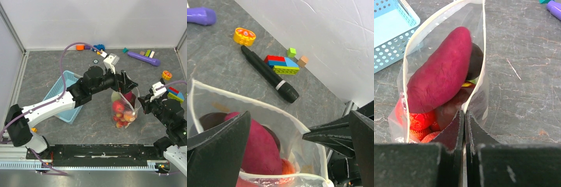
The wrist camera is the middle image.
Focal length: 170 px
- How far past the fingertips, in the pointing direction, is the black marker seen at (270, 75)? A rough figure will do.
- Estimated 11 in.
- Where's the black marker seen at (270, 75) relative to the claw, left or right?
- Left, no doubt.
